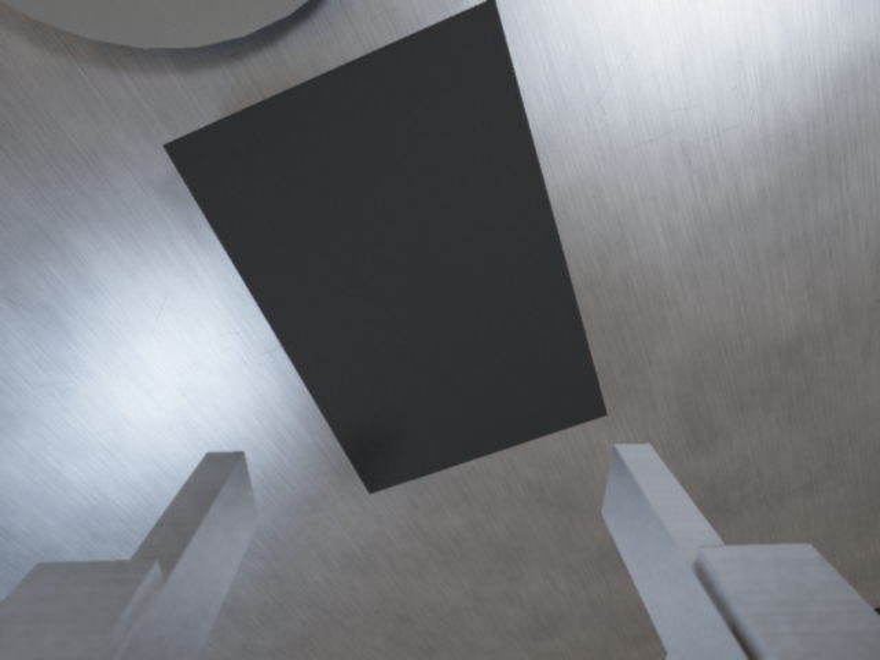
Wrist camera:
the box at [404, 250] lateral displacement relative to the gripper	10 millimetres left
end effector tip to the spot at [50, 536] distance	331 millimetres
fingertip plane to the spot at [22, 0]	120 millimetres
